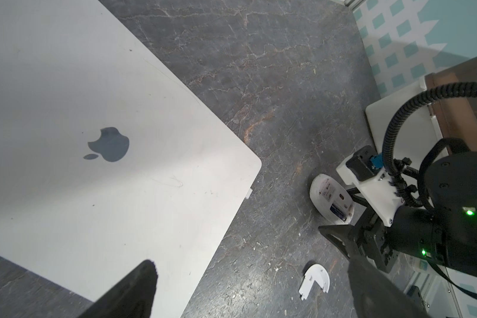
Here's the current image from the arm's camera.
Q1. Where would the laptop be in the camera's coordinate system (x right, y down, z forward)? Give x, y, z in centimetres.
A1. (-16.2, -4.5, 19.6)

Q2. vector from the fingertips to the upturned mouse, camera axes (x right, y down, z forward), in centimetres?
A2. (13.7, 1.4, 25.1)

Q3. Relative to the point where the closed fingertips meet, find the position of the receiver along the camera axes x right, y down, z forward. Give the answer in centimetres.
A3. (-0.3, -0.5, 18.8)

